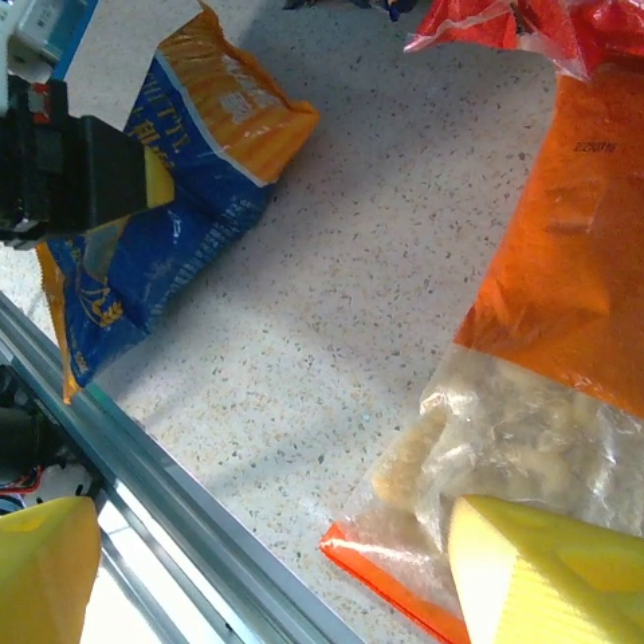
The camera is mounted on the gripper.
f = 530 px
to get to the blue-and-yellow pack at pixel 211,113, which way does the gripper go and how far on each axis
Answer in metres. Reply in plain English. 0.034 m left, 0.049 m up and 0.258 m forward in the hand's frame.
